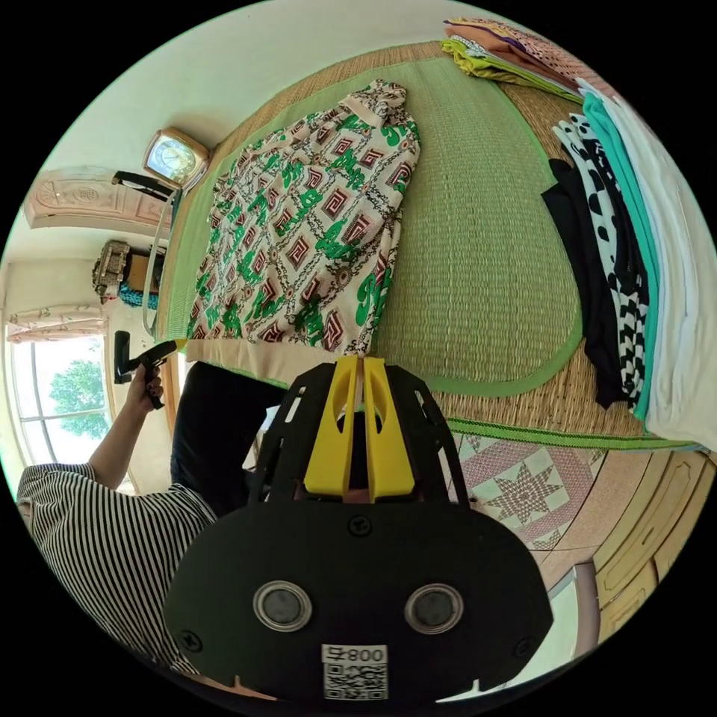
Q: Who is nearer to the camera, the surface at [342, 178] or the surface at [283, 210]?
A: the surface at [342, 178]
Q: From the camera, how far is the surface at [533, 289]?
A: 123 millimetres
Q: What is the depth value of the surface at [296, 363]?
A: 250 millimetres
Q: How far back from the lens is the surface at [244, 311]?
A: 301 millimetres
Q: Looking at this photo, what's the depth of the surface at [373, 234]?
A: 183 millimetres
